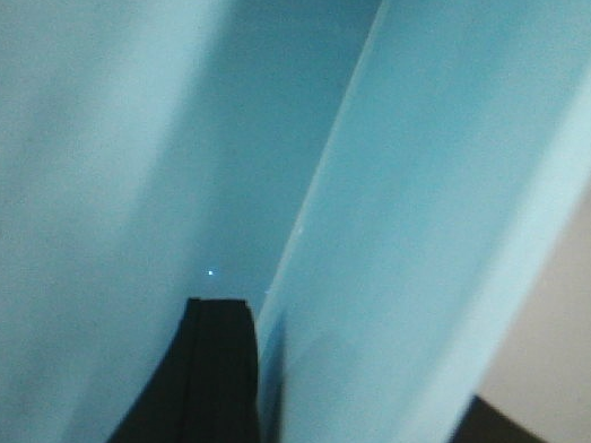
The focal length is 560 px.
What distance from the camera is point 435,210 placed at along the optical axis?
3.24 inches

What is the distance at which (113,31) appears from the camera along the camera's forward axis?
15.7cm

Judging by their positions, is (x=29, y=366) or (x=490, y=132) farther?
(x=29, y=366)

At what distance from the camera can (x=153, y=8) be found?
0.16 m

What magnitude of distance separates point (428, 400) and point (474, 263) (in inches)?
0.66

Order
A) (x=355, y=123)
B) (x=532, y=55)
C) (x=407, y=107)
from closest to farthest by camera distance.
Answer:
(x=532, y=55), (x=407, y=107), (x=355, y=123)

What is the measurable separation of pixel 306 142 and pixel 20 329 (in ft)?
0.33

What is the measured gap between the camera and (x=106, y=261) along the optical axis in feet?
0.55

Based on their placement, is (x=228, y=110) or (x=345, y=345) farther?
(x=228, y=110)

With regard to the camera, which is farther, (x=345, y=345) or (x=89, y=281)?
(x=89, y=281)

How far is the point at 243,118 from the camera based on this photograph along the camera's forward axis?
161mm

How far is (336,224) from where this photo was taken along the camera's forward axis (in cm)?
13.1

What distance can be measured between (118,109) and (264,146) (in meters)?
0.04

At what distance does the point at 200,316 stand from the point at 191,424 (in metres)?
0.03

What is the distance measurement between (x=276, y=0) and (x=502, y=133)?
10.4cm

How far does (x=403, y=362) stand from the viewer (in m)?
0.07

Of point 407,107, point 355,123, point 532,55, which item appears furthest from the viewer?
point 355,123

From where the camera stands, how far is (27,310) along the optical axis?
16.8 centimetres

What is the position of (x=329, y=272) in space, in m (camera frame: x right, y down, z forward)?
(0.007, 0.011, 0.119)

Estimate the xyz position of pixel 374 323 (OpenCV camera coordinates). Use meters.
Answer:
(0.012, 0.015, 0.084)

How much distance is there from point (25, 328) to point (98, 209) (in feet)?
0.14

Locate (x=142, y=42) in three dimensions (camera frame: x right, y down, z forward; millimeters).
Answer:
(-44, -51, 158)

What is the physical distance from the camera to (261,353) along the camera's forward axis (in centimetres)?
13.7
